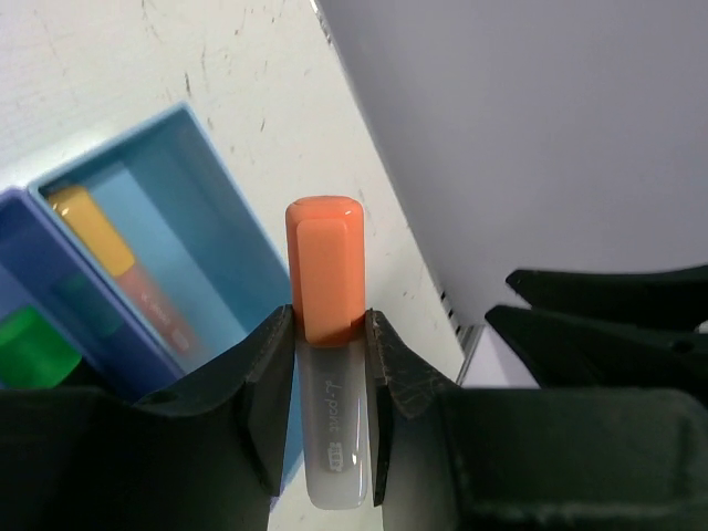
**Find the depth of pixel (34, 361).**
7.0 in.

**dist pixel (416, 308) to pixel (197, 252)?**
10.8 in.

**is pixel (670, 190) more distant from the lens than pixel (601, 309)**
Yes.

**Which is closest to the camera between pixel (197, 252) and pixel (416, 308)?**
Pixel (197, 252).

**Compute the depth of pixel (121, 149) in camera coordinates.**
7.9 in.

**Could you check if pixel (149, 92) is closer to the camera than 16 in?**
Yes.

